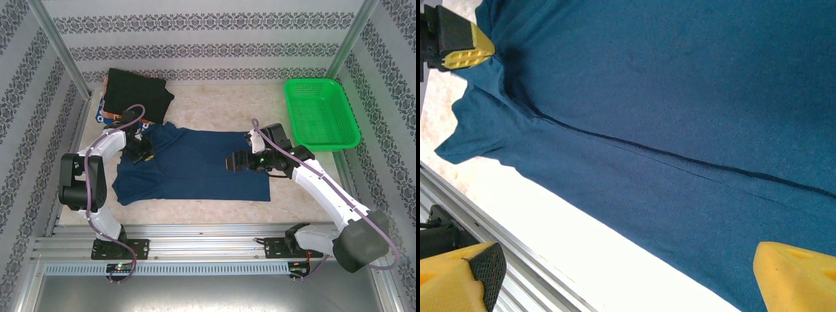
- Shift the hand to face the cloth seen at 667,97: how much over and up or down? Answer in a sentence.
- I'd say 4.0 cm to the right and 1.6 cm up.
- Project the fingertip-to-cloth seen at 667,97 vector onto the approach axis: how long is it? Answer in a sentence.
- That'd be 18.9 cm.
